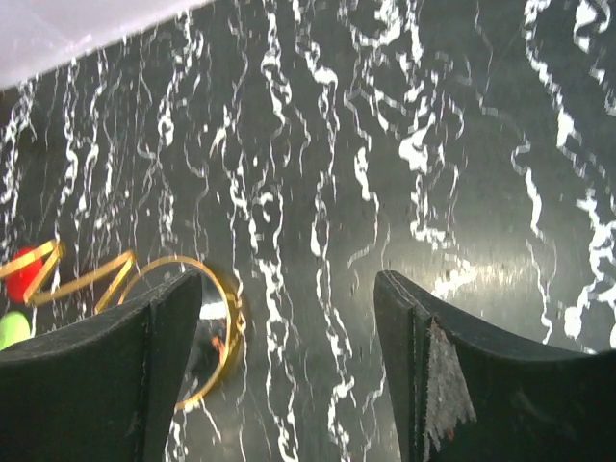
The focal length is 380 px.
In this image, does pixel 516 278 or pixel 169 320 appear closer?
pixel 169 320

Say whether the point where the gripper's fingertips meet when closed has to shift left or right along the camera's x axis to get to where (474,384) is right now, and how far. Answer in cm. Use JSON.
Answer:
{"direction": "right", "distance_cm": 3.8}

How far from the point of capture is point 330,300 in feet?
1.188

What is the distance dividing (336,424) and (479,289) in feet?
0.568

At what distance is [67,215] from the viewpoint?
52.1 centimetres

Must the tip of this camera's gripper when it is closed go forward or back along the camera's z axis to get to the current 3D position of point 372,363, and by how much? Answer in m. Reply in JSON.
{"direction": "forward", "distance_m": 0.187}

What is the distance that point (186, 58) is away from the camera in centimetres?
50.4

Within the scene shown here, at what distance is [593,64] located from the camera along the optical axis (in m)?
0.323

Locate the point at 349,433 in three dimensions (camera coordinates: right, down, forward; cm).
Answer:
(3.6, 17.5, 33.0)

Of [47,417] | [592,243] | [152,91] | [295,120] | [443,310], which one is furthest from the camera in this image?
[152,91]

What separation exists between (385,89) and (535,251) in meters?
0.211

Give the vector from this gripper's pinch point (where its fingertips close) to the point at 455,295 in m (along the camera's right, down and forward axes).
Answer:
(0.134, 0.036, 0.174)

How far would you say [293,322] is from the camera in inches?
14.60

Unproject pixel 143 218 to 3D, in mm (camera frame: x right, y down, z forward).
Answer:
(-205, -19, 469)

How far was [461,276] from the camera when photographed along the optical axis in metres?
0.325

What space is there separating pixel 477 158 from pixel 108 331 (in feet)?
1.106

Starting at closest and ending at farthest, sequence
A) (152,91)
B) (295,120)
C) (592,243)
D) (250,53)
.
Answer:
(592,243), (295,120), (250,53), (152,91)

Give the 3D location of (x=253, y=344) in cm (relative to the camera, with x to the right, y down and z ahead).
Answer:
(-5.5, 11.0, 38.1)

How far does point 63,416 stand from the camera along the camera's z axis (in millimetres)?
64

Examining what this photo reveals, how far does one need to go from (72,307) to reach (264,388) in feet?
0.946

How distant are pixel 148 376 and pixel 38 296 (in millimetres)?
524

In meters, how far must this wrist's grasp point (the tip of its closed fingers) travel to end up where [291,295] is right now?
0.232

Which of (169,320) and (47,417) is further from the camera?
(169,320)

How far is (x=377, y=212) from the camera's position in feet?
1.196

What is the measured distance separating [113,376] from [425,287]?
0.293m

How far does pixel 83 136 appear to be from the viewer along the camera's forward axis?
546 mm
